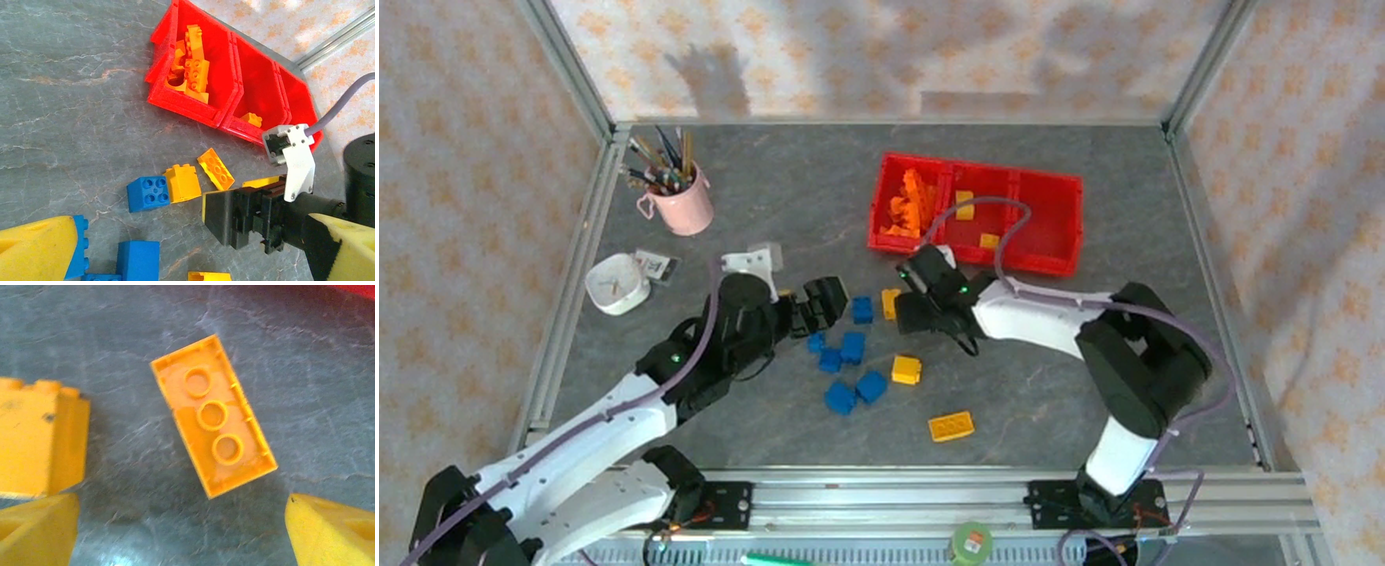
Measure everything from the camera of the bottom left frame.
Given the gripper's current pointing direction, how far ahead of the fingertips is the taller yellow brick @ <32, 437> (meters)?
0.006 m
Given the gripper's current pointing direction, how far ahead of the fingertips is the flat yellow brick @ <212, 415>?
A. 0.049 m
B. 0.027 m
B.
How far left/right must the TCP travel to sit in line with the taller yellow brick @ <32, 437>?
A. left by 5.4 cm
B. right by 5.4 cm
A.
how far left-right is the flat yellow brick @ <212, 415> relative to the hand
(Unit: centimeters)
right by 1.3 cm
